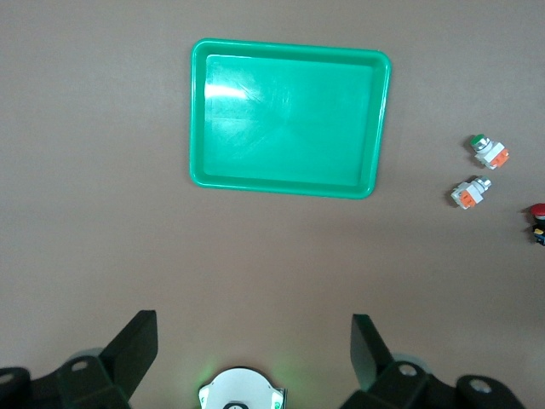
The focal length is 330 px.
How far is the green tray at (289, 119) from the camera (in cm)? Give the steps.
Physical size ~ 33.7 cm
Edge pixels: (191, 112), (383, 126)
Apparent size = sqrt((383 - 191)**2 + (126 - 112)**2) = 193 px
Depth = focal length * physical size / apparent size = 330 * 33.7 / 193 = 57.6 cm
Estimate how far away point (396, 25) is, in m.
0.56
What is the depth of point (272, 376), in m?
0.74
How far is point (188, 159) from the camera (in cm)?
61.9
